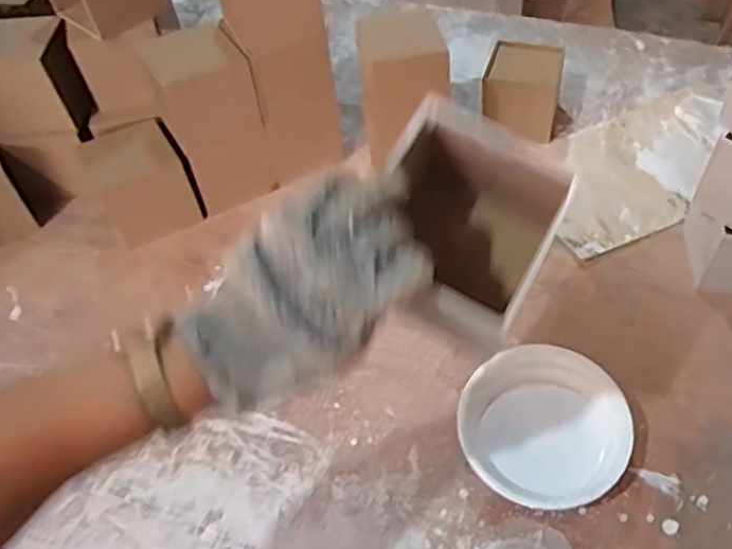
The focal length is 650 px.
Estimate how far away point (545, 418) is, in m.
0.661
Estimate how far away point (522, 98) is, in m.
0.988
